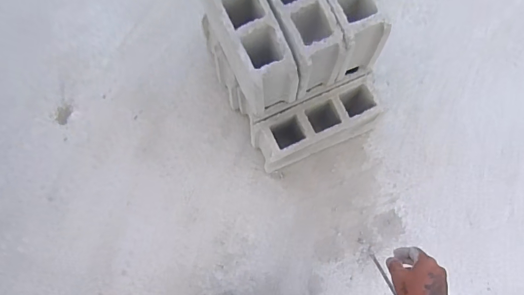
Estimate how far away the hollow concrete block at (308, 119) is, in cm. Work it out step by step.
Endpoints: (256, 148), (375, 97)
Real size ~ 40.1 cm
Apparent size = sqrt((375 - 256)**2 + (148 - 97)**2) = 129 px
Focal length ~ 370 px
Distance = focal length * real size / apparent size = 370 * 40.1 / 129 = 115.0 cm
